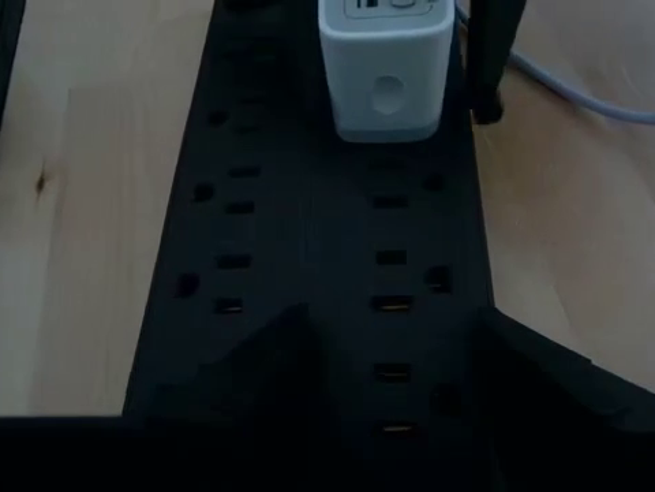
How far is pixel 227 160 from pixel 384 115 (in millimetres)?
44

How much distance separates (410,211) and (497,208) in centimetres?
3.5

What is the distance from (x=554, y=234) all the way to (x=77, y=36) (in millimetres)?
191

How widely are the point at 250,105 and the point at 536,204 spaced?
0.290 ft

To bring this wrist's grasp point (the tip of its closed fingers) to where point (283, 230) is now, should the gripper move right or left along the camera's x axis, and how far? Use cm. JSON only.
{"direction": "left", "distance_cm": 2.6}

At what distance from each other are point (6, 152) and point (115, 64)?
5.0cm

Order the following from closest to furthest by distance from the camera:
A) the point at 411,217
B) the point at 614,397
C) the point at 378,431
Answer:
the point at 614,397
the point at 378,431
the point at 411,217

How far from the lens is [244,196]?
115 millimetres

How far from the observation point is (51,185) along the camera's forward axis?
14.9cm

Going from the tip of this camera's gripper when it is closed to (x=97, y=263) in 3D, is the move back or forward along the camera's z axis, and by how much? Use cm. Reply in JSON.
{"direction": "forward", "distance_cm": 2.7}

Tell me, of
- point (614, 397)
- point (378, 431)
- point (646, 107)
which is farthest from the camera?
point (646, 107)

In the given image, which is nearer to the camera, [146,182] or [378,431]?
[378,431]

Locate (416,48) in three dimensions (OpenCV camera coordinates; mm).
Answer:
(19, -41, 90)

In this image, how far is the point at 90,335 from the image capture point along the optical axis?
4.99 inches

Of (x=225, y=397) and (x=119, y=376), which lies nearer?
(x=225, y=397)

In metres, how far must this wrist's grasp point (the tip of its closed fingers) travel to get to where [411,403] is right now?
0.02

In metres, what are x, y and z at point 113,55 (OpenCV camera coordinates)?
(-0.082, -0.073, 0.171)

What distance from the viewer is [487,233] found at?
124 mm

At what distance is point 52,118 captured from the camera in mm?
161

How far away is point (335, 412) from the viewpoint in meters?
0.09

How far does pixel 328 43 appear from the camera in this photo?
9.2cm

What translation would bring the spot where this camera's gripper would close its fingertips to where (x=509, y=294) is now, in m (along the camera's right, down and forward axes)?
(0.034, -0.006, 0.008)

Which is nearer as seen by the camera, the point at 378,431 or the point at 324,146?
the point at 378,431

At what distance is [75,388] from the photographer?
0.398 feet

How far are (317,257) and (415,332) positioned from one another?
0.03m

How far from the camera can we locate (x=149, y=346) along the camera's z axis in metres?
0.10

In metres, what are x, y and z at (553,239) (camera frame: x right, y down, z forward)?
(0.064, -0.002, 0.121)
